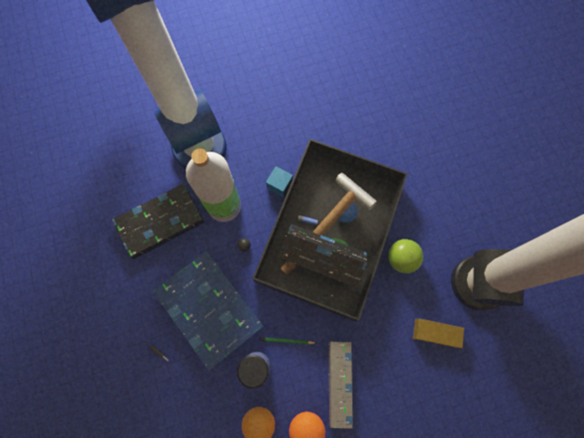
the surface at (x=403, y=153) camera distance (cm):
110.4
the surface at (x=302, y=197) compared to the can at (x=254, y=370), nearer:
can at (x=254, y=370)
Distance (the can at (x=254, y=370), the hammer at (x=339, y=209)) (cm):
40.8
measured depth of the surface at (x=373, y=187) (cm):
107.4
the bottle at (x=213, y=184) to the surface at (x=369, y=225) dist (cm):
43.3
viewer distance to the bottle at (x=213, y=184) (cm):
81.4
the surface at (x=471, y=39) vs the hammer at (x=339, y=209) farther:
surface at (x=471, y=39)
